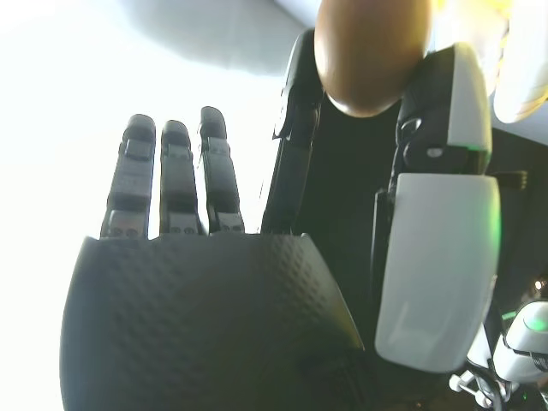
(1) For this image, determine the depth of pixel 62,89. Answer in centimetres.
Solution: Estimated at 23.7 centimetres.
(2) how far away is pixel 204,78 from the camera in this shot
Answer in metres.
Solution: The camera is 0.317 metres from pixel 204,78.
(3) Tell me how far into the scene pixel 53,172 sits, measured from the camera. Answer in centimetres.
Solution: Pixel 53,172 sits about 25.2 centimetres away.
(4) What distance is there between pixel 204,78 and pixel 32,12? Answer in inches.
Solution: Approximately 6.2 inches.
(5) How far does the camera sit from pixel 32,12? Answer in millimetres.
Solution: It's 208 millimetres away.
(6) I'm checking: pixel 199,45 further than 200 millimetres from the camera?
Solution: yep
